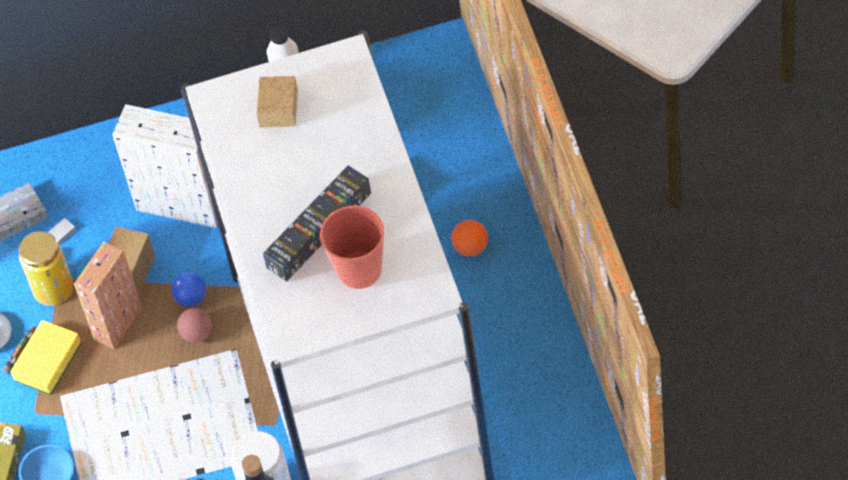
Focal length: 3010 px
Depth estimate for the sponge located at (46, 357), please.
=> 494 cm
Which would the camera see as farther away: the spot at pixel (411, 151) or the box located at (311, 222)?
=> The spot at pixel (411, 151)
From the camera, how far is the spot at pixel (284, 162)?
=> 447 cm
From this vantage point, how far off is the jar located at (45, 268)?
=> 493 cm
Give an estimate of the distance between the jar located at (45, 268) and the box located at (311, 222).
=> 74 cm
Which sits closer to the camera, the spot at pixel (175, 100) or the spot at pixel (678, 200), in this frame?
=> The spot at pixel (175, 100)
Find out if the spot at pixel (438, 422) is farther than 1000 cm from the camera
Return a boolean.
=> False
